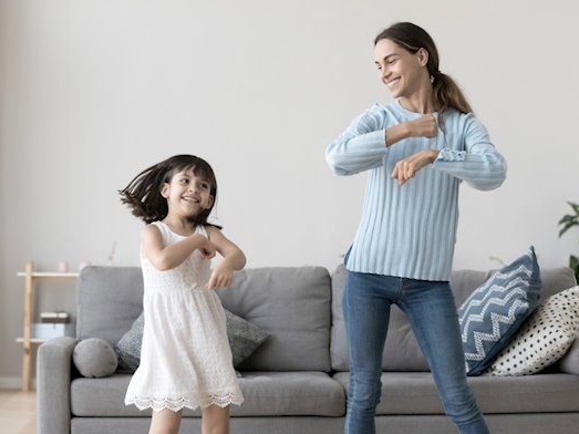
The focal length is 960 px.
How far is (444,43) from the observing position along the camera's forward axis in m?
6.09

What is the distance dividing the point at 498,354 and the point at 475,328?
5.1 inches

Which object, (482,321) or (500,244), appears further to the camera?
(500,244)

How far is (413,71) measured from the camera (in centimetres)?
255

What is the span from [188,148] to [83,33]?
0.98 meters

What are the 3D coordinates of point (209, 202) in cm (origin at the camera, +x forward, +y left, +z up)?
(274, 23, 4)

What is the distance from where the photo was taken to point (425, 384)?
3.31m

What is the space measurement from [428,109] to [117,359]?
5.14 feet

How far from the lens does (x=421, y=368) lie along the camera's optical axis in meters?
3.70

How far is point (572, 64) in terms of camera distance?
6.09m

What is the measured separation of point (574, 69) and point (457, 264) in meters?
1.45

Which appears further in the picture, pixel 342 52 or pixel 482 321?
pixel 342 52

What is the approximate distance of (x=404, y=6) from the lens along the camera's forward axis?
608 centimetres

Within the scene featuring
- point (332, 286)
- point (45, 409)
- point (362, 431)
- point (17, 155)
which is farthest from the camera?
point (17, 155)

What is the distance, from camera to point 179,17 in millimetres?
6095

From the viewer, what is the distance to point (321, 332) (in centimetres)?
381

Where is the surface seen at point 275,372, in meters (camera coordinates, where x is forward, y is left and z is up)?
(3.69, 0.06, -0.60)

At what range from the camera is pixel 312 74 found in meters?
6.10

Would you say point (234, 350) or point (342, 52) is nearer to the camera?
point (234, 350)

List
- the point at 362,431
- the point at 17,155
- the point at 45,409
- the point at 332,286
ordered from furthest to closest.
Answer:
the point at 17,155 → the point at 332,286 → the point at 45,409 → the point at 362,431

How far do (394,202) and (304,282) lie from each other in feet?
4.55

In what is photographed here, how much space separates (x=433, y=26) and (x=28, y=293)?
119 inches

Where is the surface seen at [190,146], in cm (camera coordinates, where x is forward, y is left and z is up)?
(608, 62, 45)
